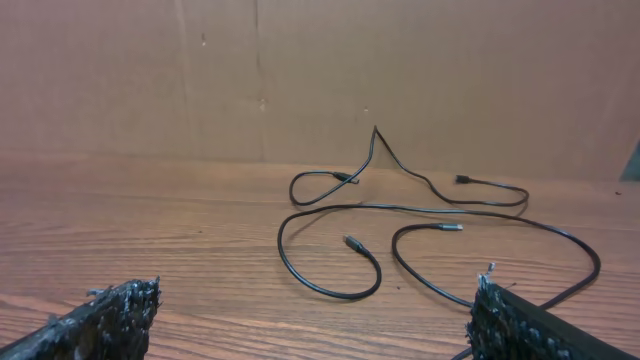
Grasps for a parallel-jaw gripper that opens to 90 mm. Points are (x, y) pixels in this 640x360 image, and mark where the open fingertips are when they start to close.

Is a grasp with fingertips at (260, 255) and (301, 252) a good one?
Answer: Yes

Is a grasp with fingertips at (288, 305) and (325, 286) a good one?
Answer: No

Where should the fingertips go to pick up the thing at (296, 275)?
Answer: [[276, 275], [298, 266]]

